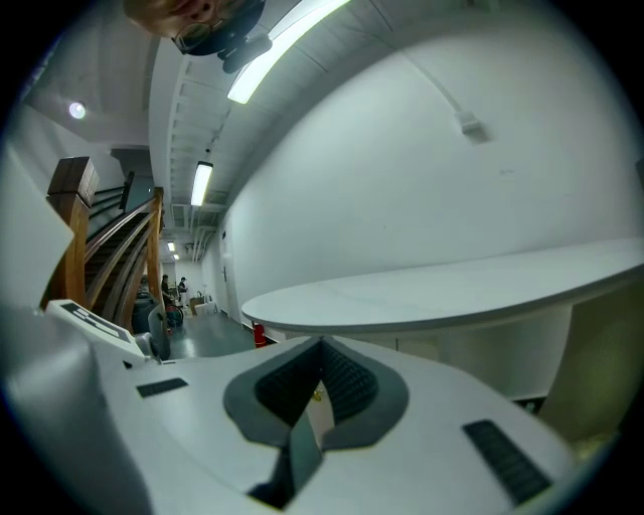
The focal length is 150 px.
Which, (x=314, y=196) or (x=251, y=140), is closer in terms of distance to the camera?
(x=314, y=196)

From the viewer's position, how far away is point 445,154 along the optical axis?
47.3 centimetres

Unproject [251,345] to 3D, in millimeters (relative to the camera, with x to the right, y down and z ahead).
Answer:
(-906, 1079, 1655)

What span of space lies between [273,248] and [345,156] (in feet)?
3.281

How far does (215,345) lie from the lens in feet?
5.420

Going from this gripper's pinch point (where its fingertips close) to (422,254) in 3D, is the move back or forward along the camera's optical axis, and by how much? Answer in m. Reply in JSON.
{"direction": "forward", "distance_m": 0.480}

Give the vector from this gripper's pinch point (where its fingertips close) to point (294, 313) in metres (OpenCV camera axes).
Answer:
(-0.034, 0.023, 0.100)

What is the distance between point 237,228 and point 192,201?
1083 mm

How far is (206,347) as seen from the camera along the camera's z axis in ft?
5.175

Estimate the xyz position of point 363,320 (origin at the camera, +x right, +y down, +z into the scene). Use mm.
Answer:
(40, 60, 141)

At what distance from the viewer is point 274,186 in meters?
1.376

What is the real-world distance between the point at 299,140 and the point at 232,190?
1916 mm

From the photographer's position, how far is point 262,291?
1.628m

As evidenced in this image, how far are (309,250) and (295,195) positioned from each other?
478 mm

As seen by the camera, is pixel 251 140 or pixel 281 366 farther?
pixel 251 140

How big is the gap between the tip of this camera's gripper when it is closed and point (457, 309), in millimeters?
132

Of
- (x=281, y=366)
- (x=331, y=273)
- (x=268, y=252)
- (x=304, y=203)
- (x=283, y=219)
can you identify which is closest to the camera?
(x=281, y=366)

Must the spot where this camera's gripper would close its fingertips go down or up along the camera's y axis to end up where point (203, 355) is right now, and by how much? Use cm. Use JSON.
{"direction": "down", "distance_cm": 110.9}

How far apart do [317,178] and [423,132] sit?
69.5cm

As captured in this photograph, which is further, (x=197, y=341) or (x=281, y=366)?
(x=197, y=341)

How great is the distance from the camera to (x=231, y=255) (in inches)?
94.23

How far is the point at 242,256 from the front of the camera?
6.689 ft

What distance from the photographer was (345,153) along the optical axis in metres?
0.816

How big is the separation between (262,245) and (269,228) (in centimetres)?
23.0

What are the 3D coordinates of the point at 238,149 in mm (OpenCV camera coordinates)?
(-1166, -1529, 1670)

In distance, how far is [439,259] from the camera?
1.771 ft

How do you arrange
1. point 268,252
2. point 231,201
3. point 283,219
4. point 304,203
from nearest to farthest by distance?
1. point 304,203
2. point 283,219
3. point 268,252
4. point 231,201
